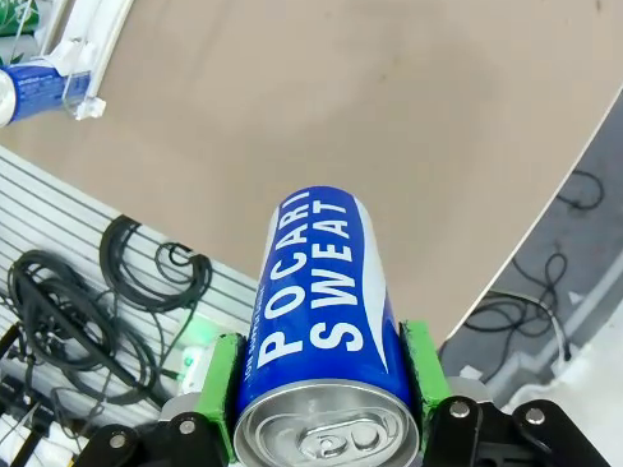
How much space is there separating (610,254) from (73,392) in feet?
5.662

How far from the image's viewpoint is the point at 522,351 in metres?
1.637

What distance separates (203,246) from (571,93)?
435 mm

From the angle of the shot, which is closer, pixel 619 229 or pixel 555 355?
pixel 619 229

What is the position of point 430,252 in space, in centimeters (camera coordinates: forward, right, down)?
(49.8, 13.1, 2.0)

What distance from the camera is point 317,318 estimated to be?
126 millimetres

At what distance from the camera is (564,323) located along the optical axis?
1579 millimetres

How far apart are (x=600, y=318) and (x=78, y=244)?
1.687 m

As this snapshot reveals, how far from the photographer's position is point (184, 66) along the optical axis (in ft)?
1.435

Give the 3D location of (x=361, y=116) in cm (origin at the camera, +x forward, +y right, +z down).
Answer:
(44.5, 4.9, -11.5)

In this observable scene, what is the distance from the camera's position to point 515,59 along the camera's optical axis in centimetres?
40.7

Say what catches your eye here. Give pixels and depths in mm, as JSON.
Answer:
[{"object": "blue Pocari Sweat can", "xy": [319, 287], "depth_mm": 137}]

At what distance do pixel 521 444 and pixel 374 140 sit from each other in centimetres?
39.2

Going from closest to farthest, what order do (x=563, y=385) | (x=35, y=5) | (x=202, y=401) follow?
(x=202, y=401) < (x=35, y=5) < (x=563, y=385)

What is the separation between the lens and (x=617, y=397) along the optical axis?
1.201 meters

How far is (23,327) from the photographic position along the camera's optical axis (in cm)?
73.3

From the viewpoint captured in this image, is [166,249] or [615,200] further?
[615,200]

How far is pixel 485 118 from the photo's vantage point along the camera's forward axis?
43.4 cm
